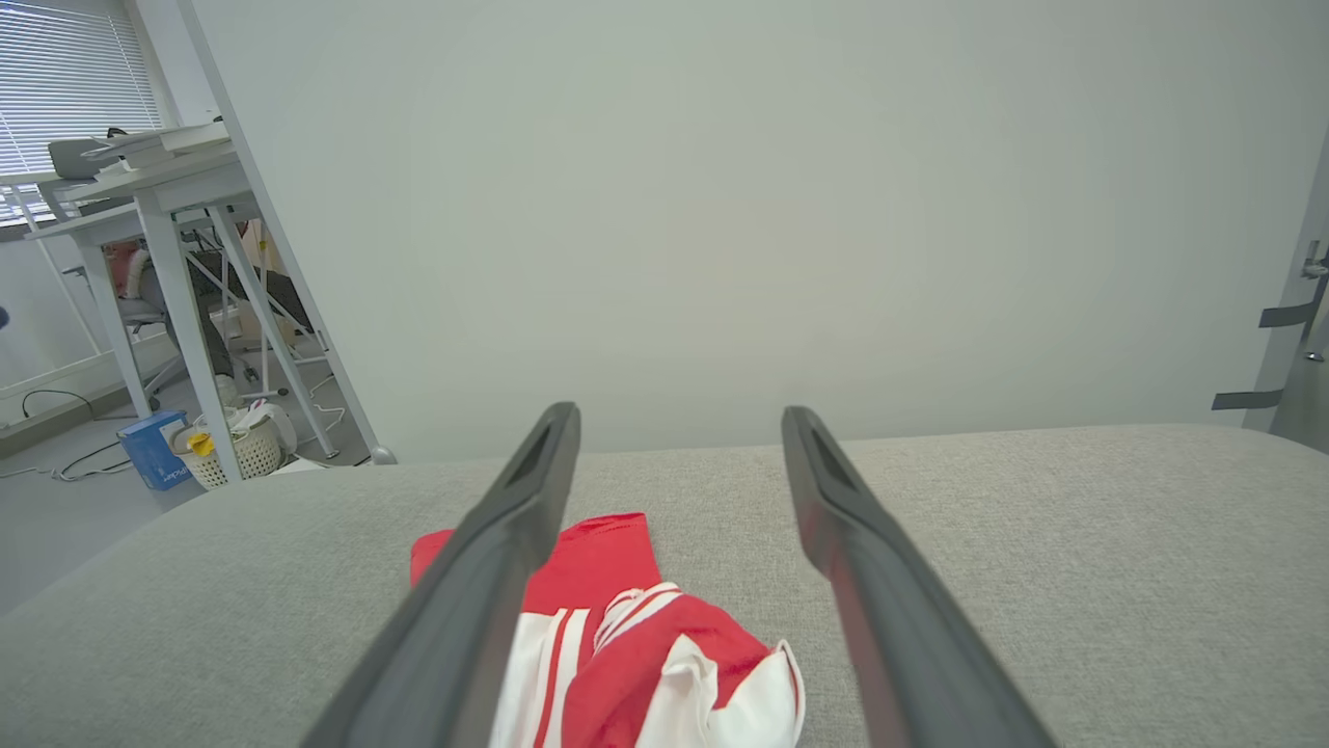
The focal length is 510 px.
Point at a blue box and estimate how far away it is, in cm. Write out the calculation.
Position in the image: (145, 439)
Opposite edges: (148, 419), (178, 482)
Size in pixels = sqrt((178 - 148)**2 + (482 - 419)**2) = 70 px
True size ~ 18.4 cm
Distance = focal length * true size / size in pixels = 510 * 18.4 / 70 = 134.1 cm
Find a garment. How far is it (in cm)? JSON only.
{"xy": [639, 671], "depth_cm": 17.4}
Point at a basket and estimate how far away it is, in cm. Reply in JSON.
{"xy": [261, 443], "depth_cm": 129.2}
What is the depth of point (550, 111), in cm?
52.6
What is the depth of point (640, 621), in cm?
19.5
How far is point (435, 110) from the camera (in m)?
0.558
